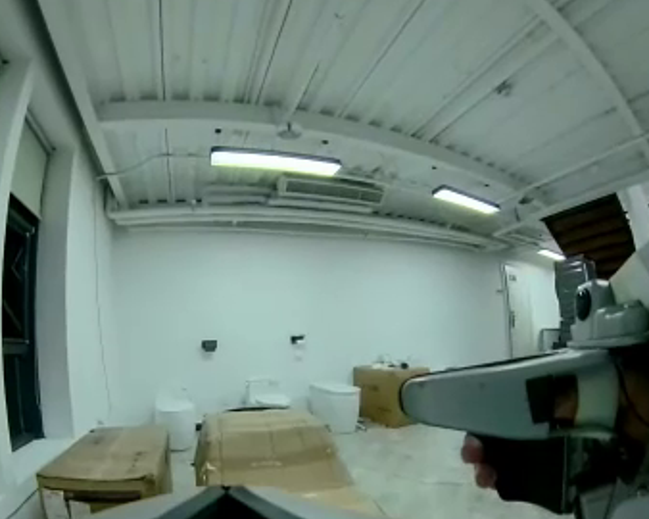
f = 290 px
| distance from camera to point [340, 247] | 379 centimetres |
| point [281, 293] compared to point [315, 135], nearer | point [315, 135] |
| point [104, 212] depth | 226 centimetres |
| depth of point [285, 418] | 111 centimetres |
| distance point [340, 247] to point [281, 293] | 99 centimetres |
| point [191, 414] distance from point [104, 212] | 209 centimetres |
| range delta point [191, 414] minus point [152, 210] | -50 centimetres |
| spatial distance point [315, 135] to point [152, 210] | 165 centimetres |
